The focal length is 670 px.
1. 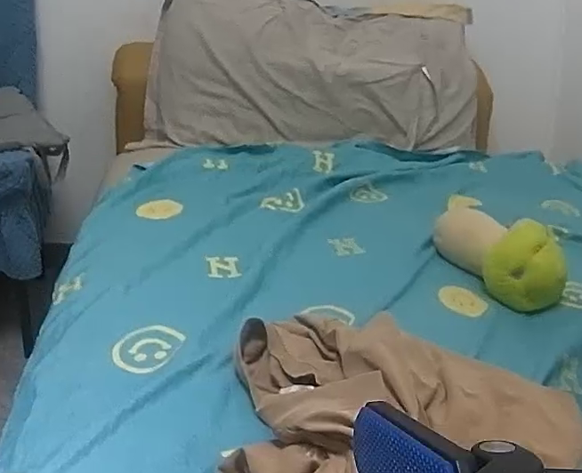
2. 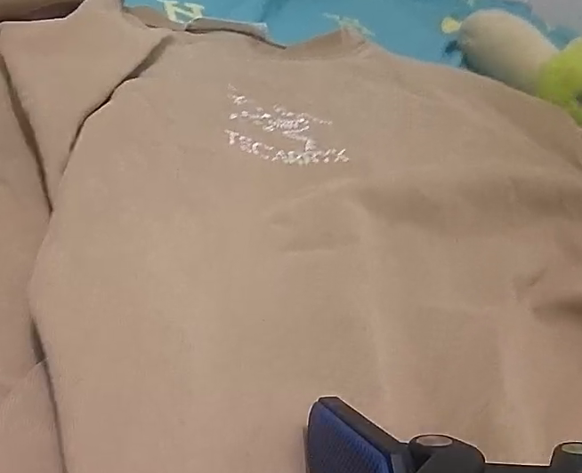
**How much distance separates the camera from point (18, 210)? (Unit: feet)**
0.7ft

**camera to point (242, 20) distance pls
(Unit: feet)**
1.6ft

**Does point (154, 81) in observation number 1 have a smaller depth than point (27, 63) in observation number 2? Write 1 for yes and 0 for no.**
0

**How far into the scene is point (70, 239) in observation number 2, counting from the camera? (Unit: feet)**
0.6ft

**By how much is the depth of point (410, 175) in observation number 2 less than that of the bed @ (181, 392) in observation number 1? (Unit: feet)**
0.9ft

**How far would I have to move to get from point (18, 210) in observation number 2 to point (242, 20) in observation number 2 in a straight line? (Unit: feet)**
1.1ft

